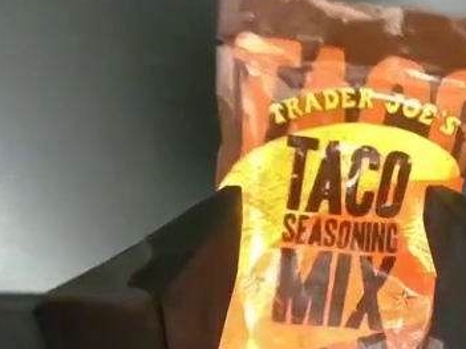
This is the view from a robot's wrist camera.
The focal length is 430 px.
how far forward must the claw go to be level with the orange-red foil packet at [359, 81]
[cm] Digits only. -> 0.6
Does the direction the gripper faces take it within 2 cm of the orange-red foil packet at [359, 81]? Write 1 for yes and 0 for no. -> 0
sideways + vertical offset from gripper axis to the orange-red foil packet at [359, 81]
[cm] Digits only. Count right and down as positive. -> [0.5, -3.0]
